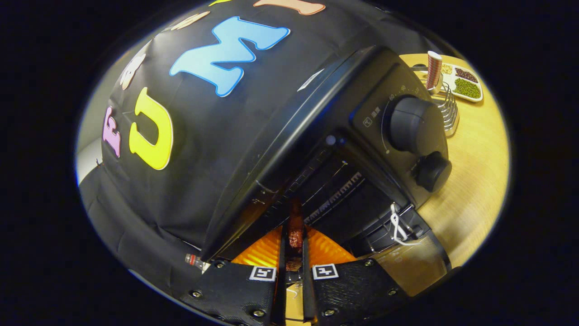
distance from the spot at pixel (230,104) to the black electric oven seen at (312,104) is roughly 37.1 cm
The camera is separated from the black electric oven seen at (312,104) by 5.9 cm.
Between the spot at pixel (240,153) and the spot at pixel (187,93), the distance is 28.8 cm.
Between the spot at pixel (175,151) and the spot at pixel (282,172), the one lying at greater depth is the spot at pixel (175,151).
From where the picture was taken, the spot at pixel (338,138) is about 6.5 cm away.
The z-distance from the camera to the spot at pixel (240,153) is 42.9 cm.
